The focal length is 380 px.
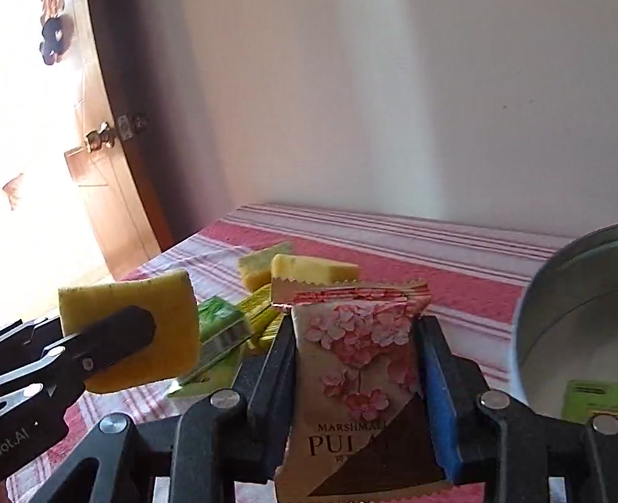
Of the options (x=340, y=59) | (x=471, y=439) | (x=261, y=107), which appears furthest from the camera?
(x=261, y=107)

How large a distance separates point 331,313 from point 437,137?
1.102 feet

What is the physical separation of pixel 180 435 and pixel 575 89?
14.37 inches

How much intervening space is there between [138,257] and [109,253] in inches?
13.83

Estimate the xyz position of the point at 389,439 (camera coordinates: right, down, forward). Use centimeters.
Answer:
(2.0, 5.1, 9.3)

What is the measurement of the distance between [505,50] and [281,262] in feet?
0.933

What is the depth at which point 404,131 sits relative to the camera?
0.414m

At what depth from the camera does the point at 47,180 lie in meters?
1.536

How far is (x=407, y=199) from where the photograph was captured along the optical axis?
459 mm

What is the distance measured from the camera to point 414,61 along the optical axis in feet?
1.177

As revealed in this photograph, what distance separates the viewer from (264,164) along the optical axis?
0.626m

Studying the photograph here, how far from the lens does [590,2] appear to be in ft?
0.666

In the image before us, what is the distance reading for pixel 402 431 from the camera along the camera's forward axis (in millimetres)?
93

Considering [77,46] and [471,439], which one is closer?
[471,439]

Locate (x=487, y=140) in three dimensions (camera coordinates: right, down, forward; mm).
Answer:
(179, -111, 346)

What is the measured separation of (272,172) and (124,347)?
513 mm

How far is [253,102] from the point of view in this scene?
1.886ft

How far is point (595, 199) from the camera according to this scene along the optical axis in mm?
288

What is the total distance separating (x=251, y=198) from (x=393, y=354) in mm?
625

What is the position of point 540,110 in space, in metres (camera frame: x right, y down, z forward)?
(0.212, -0.129, 0.291)

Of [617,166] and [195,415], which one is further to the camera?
[617,166]

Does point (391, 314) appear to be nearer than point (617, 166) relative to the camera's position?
Yes

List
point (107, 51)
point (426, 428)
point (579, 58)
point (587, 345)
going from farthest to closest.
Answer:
point (107, 51), point (579, 58), point (587, 345), point (426, 428)
